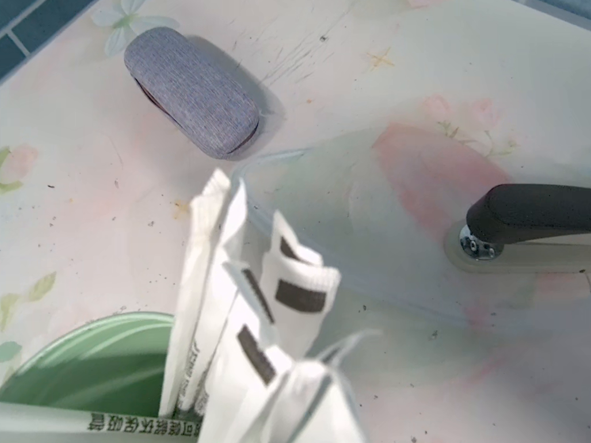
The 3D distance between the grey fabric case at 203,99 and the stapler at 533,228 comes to ten inches.
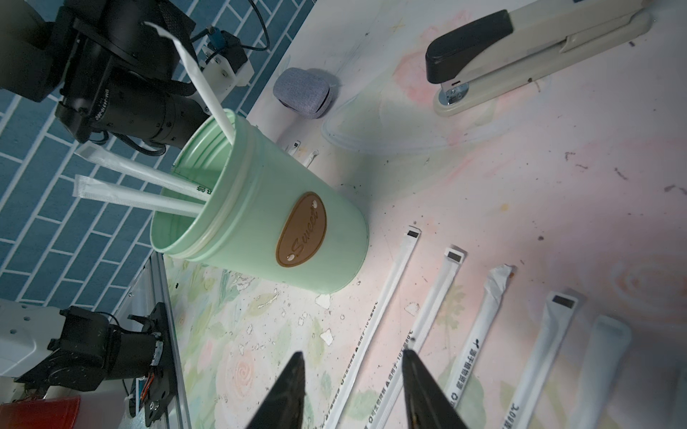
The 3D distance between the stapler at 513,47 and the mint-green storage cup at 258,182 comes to nine inches.
